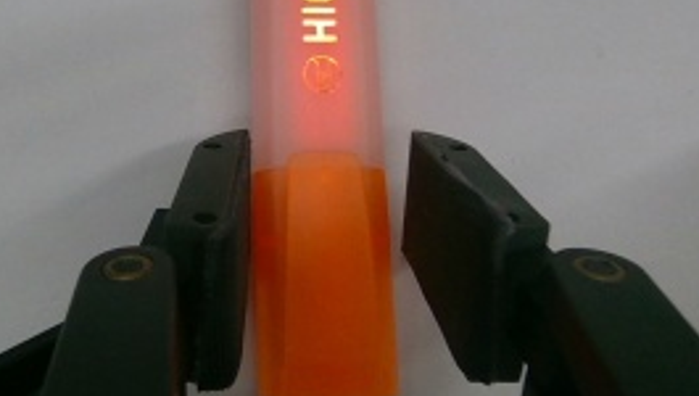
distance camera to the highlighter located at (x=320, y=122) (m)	0.10
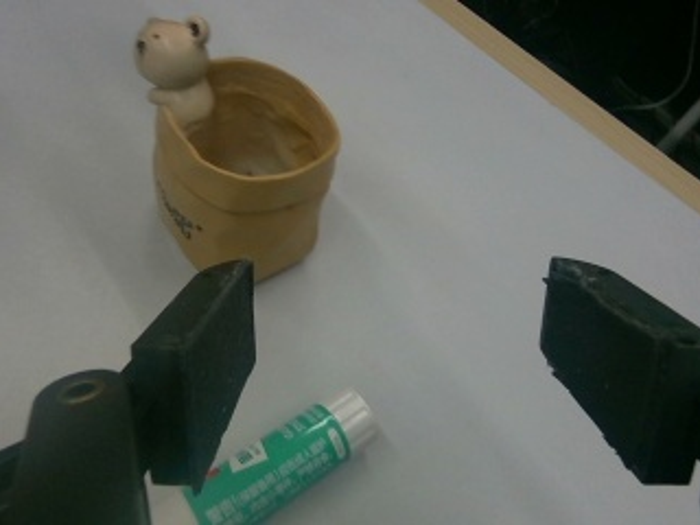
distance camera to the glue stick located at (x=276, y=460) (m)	0.16
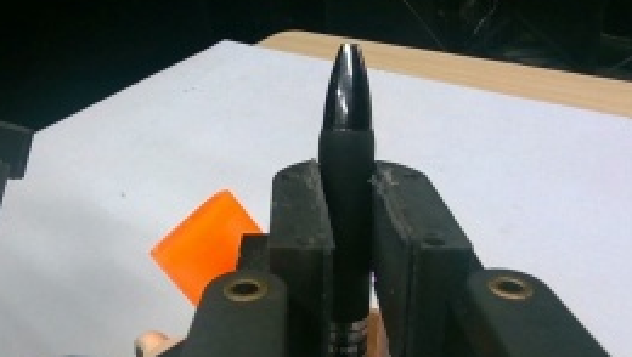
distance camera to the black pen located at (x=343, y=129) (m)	0.09
